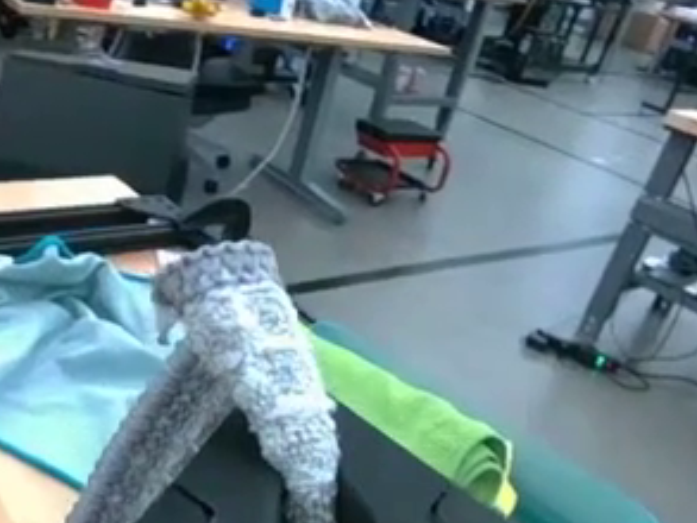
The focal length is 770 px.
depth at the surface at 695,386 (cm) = 277
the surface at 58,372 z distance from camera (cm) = 52
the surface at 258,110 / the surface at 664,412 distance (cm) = 236
